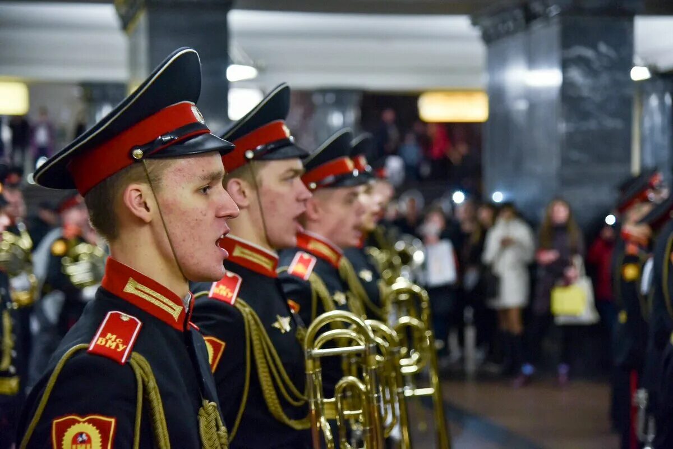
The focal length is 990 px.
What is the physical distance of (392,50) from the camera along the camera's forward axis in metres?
16.7

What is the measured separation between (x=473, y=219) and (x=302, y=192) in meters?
8.99

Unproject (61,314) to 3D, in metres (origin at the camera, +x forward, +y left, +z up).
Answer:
(8.59, 2.39, -0.78)

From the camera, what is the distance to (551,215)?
10.1 metres

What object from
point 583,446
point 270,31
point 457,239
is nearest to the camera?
point 583,446

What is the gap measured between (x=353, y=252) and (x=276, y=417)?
2.93m

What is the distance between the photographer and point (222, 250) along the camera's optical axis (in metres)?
2.28

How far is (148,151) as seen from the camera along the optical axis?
214 cm

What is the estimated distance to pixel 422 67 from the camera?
1770 cm

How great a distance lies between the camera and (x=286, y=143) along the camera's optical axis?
341 centimetres

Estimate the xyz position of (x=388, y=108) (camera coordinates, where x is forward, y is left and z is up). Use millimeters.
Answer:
(24391, -1292, 2867)

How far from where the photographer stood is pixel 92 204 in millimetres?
2199

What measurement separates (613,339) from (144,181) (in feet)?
19.0

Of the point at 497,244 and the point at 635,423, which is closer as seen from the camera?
the point at 635,423

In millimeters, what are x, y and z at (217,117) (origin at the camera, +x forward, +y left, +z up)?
(9891, 1185, 1067)

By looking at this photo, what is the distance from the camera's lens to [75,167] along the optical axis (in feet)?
7.21

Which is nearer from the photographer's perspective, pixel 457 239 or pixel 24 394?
pixel 24 394

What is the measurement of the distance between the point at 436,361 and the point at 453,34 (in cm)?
1094

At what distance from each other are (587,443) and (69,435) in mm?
6143

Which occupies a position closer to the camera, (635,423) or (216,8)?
(635,423)

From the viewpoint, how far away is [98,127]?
2104mm

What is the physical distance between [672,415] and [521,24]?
7355mm

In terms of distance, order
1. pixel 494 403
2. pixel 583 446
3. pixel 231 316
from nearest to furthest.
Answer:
pixel 231 316 → pixel 583 446 → pixel 494 403
